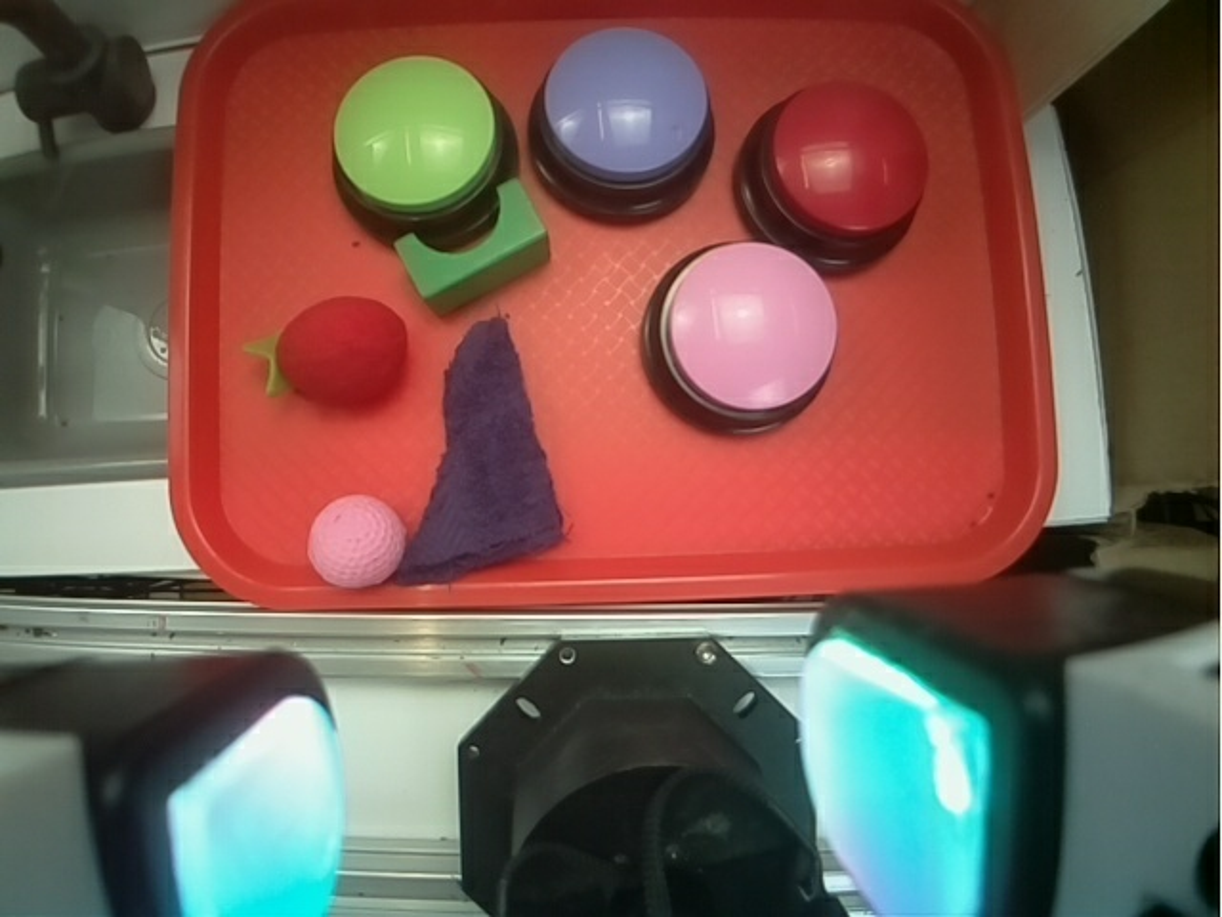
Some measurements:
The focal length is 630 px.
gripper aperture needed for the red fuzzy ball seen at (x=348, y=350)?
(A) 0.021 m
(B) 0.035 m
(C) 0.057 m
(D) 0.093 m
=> C
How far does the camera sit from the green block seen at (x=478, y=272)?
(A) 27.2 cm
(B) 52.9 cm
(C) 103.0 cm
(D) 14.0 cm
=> A
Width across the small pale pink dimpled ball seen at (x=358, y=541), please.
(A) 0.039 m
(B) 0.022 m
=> A
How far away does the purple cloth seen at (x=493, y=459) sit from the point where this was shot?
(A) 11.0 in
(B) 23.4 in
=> A
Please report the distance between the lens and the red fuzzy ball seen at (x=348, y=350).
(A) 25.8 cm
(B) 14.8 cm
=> A
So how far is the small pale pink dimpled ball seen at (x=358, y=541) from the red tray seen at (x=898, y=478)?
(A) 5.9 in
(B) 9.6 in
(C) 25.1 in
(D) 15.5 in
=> B
